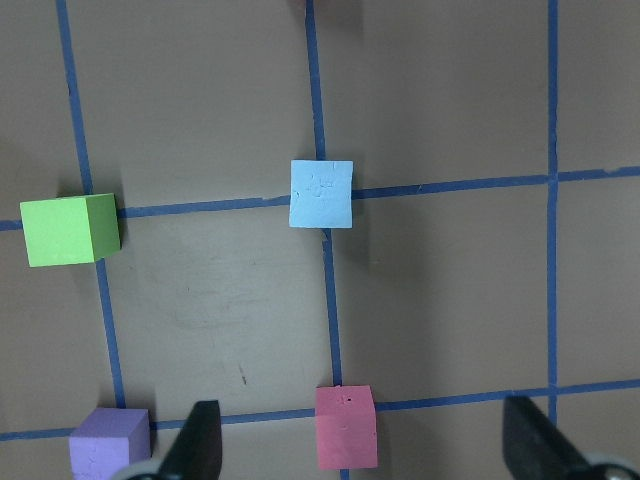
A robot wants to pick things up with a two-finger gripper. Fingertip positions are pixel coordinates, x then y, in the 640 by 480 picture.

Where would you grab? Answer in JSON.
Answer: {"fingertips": [[281, 192], [359, 193]]}

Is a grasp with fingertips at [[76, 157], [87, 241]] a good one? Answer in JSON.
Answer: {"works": false, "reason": "finger_hits_object"}

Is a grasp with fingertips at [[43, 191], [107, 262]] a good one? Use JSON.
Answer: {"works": true}

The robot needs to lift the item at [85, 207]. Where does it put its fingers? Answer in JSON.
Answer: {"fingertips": [[70, 186], [80, 268]]}

